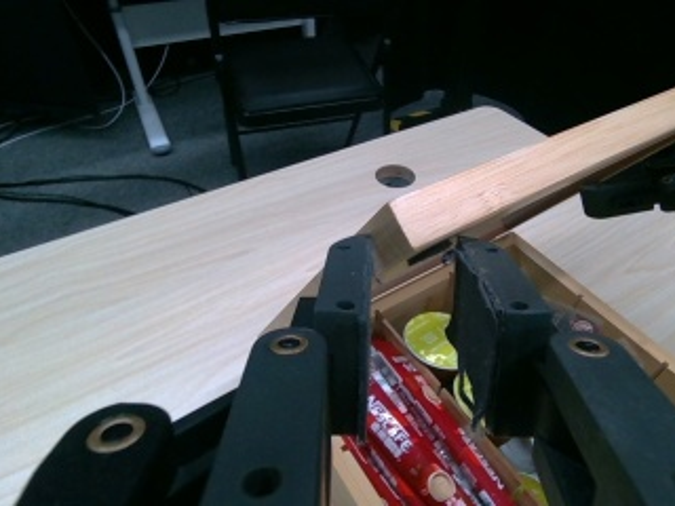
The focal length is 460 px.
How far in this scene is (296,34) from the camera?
208.8 cm

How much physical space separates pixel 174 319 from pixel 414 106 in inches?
60.63

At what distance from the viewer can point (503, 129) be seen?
0.654m

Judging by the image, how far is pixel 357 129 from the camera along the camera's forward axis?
181.1cm

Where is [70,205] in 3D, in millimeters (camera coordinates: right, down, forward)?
(-860, -154, 1545)

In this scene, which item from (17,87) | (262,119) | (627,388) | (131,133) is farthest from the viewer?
(131,133)

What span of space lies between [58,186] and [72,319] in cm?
142.2

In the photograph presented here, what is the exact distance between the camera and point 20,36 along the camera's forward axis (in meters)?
1.490

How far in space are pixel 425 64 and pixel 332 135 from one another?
0.445m

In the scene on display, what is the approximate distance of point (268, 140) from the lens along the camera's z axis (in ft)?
5.923

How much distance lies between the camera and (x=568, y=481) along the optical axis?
65mm

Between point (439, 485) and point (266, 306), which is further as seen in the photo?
point (266, 306)

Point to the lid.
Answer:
[581,159]

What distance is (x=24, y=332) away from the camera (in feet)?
1.332

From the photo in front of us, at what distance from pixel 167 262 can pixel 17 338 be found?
13.3cm

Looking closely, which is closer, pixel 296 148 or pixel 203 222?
pixel 203 222

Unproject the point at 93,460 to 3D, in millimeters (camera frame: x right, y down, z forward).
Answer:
(-28, 24, 55)

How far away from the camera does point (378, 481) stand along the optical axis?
0.249 metres
